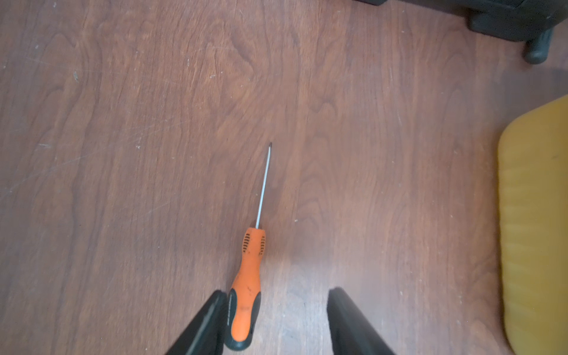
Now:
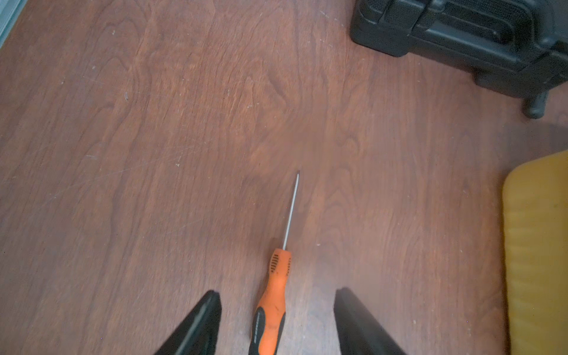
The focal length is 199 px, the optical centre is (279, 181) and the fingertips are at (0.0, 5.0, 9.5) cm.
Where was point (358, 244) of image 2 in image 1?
[338, 217]
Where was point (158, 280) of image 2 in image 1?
[128, 268]
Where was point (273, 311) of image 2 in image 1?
[245, 292]
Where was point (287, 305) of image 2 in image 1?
[264, 285]
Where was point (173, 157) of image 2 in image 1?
[133, 139]
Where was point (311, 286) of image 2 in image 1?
[289, 264]
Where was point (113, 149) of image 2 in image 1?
[67, 135]
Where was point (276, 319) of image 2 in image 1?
[248, 300]
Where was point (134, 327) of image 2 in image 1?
[107, 317]
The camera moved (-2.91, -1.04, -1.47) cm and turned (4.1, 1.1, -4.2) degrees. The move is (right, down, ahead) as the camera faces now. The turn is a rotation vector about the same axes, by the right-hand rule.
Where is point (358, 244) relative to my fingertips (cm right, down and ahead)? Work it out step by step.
Same point in image 1: (338, 217)
Lens distortion: small
With the camera's turn undone = (338, 217) rotated by (-4.1, -1.1, 4.2) degrees = (331, 236)
Disparity in x = 331 - 358 = -27 px
Pixels from centre = 331 - 279 = 52 px
Depth = (focal length × move right - pixels from centre × move ahead) / disparity = (199 × (-2.91) - 52 × (-1.47)) / (-27) = (-579.09 - (-76.44)) / (-27) = -502.65 / (-27) = 18.6 cm
Right of the camera ≈ 7.3 cm
Down from the camera ≈ 5.5 cm
From the fingertips = (right, down, depth) - fingertips = (7.3, 5.5, 18.6) - (0.0, 5.0, 9.5) = (7.3, 0.5, 9.1) cm
Between the fingers? no
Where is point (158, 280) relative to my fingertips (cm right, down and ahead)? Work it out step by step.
Same point in image 1: (128, 268)
Lens distortion: small
With the camera's turn undone = (128, 268) rotated by (-4.1, -1.1, 4.2) degrees = (110, 275)
Disparity in x = 110 - 158 = -48 px
Pixels from centre = 110 - 279 = -169 px
Depth = (focal length × move right - pixels from centre × move ahead) / disparity = (199 × (-2.91) - (-169) × (-1.47)) / (-48) = (-579.09 - 248.43) / (-48) = -827.52 / (-48) = 17.2 cm
Right of the camera ≈ -10.5 cm
Down from the camera ≈ 8.0 cm
From the fingertips = (right, down, depth) - fingertips = (-10.5, 8.0, 17.2) - (0.0, 5.0, 9.5) = (-10.5, 3.0, 7.7) cm
Between the fingers? no
